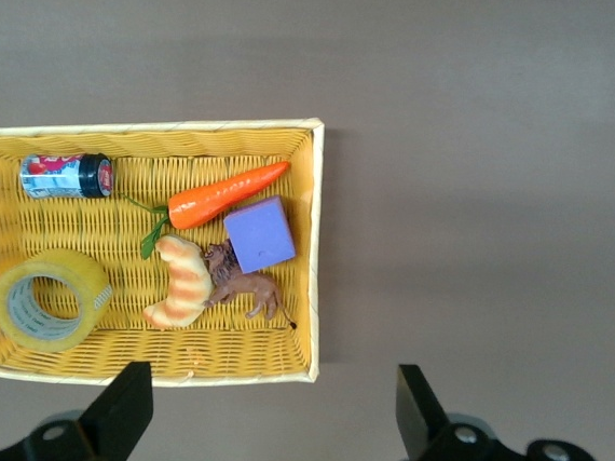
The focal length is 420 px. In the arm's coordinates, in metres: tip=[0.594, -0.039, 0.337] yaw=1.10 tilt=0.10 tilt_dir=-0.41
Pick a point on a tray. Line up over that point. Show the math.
Tray: at (141, 130)
Going straight down, the gripper lands at: (291, 212)
Error right in the image ≈ -0.142 m
Error up in the image ≈ 0.095 m
Image right, in the arm's axes = (cos(yaw), sin(yaw)) = (cos(1.10), sin(1.10)) = (0.454, 0.891)
Image up, in the arm's axes = (-sin(yaw), cos(yaw)) = (-0.891, 0.454)
Move = error right × image right + error up × image up = -0.142 × (0.454, 0.891) + 0.095 × (-0.891, 0.454) = (-0.149, -0.083) m
Target = tip + move = (0.594, -0.039) + (-0.149, -0.083) = (0.445, -0.122) m
Length of the move = √((-0.149)² + (-0.083)²) = 0.171 m
Lined up before the move (within 0.02 m)? 0.171 ≥ 0.02, so no
